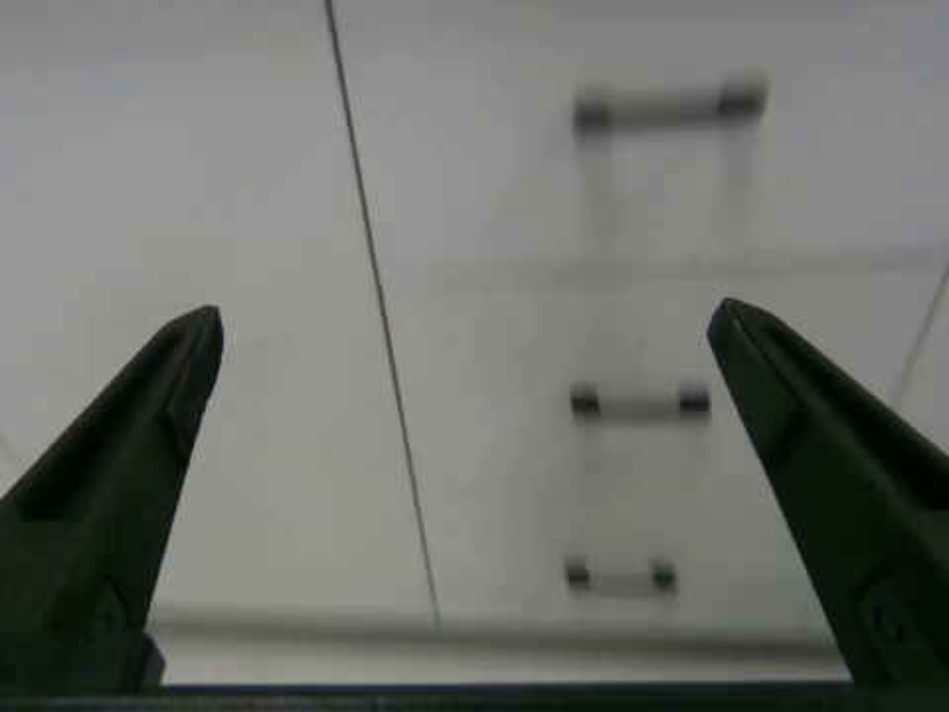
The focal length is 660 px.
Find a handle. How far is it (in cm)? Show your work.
Location: (728, 107)
Opposite edges: (573, 118), (766, 100)
Apparent size = sqrt((766 - 573)^2 + (118 - 100)^2) = 194 px
True size ≈ 10.2 cm
Distance = focal length * true size / apparent size = 660 * 10.2 / 194 = 34.7 cm
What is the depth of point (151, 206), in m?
0.43
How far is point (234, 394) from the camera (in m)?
0.52
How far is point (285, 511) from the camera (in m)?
0.60
